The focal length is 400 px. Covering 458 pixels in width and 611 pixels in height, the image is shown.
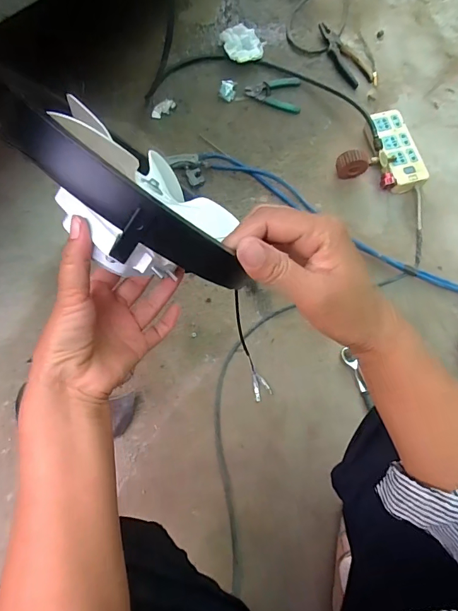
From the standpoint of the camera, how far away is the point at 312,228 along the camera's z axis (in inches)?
9.95

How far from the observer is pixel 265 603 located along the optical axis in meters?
0.604

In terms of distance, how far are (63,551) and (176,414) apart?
1.421 ft

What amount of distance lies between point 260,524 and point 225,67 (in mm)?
925

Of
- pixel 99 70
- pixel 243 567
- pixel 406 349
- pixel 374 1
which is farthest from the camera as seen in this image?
pixel 374 1

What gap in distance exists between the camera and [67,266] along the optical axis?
28.0cm

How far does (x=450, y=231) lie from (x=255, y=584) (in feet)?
2.417

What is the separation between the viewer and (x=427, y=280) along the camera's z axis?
2.572 feet

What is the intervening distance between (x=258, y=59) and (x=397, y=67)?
0.319 m

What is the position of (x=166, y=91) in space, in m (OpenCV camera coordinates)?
(-0.137, -0.473, 0.889)

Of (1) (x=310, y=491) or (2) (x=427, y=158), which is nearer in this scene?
(1) (x=310, y=491)

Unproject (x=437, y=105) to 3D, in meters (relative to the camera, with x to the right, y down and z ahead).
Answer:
(0.475, -0.455, 0.917)

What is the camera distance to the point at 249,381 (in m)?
0.711

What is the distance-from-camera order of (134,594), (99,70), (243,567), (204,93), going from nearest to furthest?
(134,594) < (243,567) < (99,70) < (204,93)

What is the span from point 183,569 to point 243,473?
29.2 centimetres

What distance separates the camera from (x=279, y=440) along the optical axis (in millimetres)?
694

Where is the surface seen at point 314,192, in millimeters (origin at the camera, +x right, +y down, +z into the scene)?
(178, -234, 837)

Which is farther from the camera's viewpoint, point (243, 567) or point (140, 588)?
point (243, 567)

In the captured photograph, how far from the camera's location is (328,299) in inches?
9.53

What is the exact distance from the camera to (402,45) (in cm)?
93.7

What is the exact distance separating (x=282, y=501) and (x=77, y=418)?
1.612ft

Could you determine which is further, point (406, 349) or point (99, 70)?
point (99, 70)

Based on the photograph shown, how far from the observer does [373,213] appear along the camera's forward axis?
834mm
